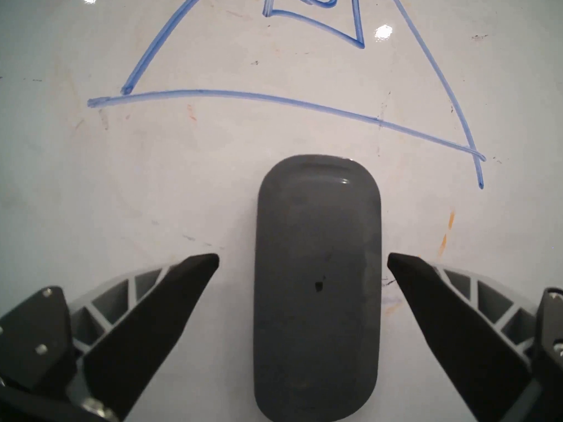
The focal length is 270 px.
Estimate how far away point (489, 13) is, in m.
0.194
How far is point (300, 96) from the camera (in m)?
0.146
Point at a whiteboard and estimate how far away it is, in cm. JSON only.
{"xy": [474, 80], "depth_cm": 17.9}
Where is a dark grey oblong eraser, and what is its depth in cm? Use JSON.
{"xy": [319, 223], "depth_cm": 11.4}
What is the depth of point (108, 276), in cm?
11.4
